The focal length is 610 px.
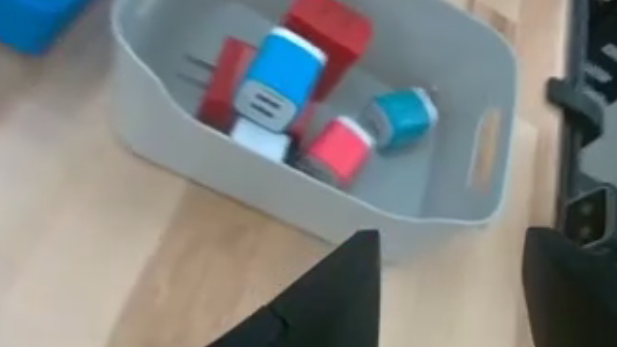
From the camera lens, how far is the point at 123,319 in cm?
28.6

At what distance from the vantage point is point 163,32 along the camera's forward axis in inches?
13.42

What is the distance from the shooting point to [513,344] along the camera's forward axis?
0.353 metres

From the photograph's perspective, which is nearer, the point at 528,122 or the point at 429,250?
the point at 429,250

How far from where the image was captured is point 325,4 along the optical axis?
33.6 cm

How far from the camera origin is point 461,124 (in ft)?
1.216

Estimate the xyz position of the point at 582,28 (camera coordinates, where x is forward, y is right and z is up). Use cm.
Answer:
(53.9, 26.1, 13.8)

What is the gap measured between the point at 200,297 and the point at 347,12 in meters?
0.171

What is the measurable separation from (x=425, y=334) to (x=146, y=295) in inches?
5.85

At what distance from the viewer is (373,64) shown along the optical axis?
39.2cm

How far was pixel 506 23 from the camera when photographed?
1.625ft

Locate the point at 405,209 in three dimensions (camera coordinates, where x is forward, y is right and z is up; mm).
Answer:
(365, 60, -22)

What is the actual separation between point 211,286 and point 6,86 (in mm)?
138

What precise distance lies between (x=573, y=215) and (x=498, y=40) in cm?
13.5

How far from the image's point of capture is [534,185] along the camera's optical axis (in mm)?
420

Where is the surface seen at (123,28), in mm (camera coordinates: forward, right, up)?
(273, -78, 63)

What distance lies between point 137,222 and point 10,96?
0.283 ft

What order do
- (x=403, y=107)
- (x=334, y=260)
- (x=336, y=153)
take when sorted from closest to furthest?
(x=334, y=260)
(x=336, y=153)
(x=403, y=107)

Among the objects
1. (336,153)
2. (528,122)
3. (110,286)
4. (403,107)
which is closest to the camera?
(110,286)

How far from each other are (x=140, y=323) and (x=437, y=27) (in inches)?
8.91

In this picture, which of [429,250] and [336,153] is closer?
[336,153]

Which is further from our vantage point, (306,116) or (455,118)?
(455,118)

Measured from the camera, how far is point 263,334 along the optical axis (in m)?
0.069
